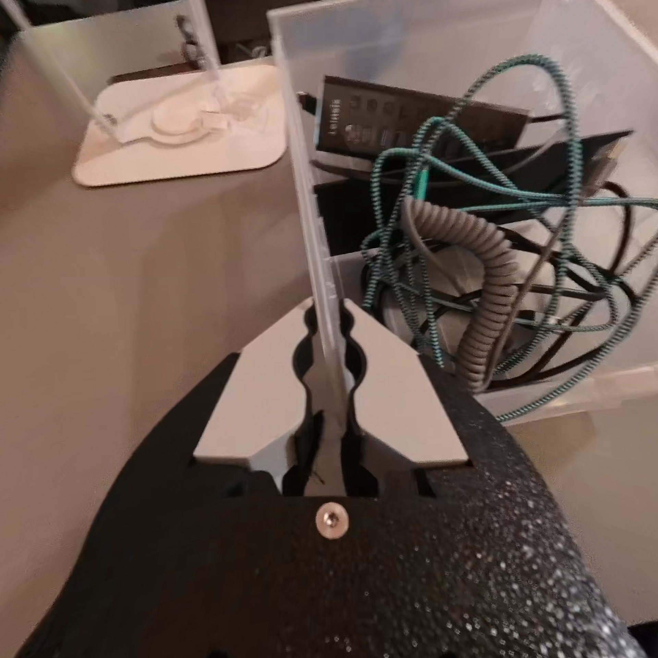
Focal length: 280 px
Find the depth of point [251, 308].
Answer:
23.0 cm
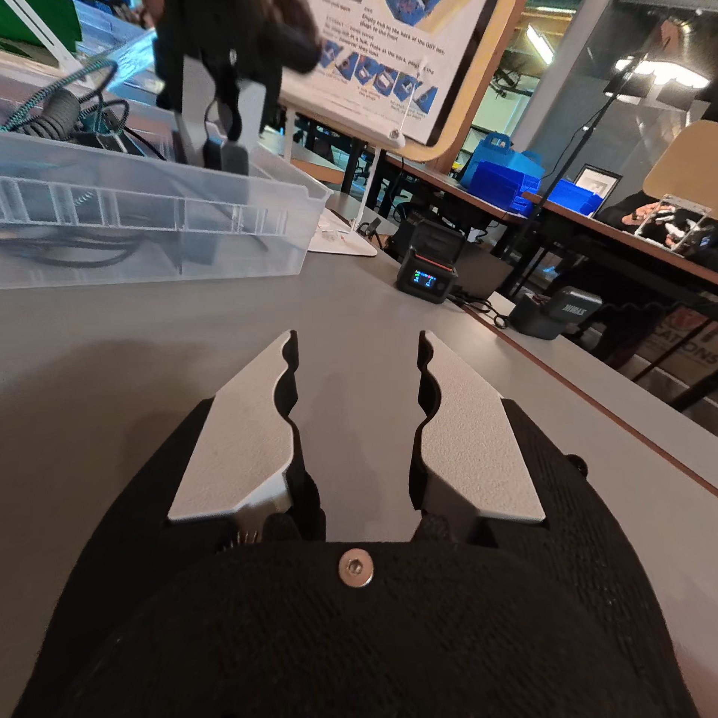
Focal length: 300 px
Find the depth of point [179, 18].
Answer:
21.4 cm
